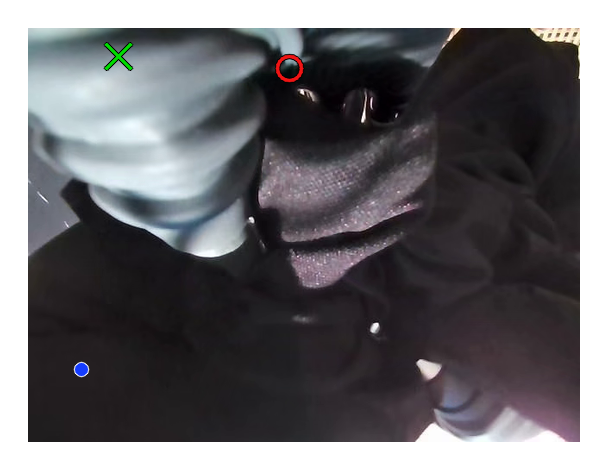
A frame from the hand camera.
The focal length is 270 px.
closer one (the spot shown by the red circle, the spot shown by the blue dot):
spot shown by the red circle
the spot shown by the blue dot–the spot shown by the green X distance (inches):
3.5
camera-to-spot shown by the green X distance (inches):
1.6
